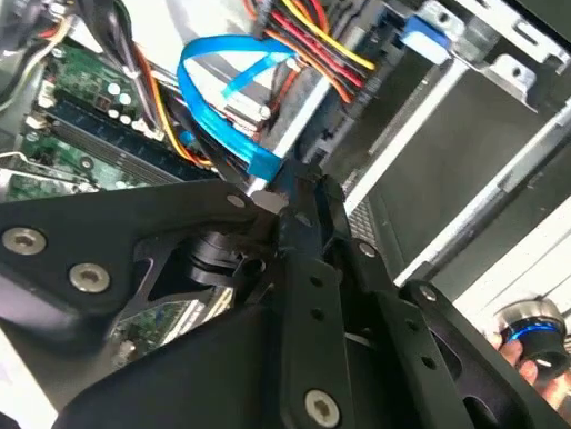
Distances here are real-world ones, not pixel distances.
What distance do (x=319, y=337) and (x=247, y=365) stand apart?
13mm

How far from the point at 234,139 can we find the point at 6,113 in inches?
10.58

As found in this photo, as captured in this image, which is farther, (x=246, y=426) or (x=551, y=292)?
(x=551, y=292)

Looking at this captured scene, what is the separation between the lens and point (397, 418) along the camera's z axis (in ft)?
0.25

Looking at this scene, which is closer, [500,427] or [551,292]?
[500,427]

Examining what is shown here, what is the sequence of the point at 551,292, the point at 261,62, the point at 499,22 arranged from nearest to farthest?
the point at 499,22, the point at 261,62, the point at 551,292

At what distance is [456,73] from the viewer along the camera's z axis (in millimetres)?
169

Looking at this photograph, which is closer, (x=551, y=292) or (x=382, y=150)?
(x=382, y=150)

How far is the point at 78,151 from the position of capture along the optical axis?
33.9cm

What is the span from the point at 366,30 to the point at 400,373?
133mm

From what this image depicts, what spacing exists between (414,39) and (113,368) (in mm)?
141

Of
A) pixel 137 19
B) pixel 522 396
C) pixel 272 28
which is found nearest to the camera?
pixel 522 396

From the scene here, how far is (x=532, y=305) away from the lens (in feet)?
1.42

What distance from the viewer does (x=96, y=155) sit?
0.33 metres

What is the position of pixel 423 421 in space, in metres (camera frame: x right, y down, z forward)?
(0.022, 0.033, 0.070)

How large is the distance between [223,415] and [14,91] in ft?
1.08

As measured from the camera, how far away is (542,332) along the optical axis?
0.41m

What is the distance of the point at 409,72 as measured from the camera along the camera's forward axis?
0.17 metres

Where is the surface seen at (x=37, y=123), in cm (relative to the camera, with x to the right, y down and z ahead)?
(-17.5, -6.4, 30.5)

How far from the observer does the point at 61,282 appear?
0.218 ft

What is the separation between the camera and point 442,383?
79 mm

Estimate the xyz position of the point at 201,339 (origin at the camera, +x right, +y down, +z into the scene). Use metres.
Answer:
(-0.014, 0.021, 0.073)

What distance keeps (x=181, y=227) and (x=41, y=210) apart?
1.08 inches
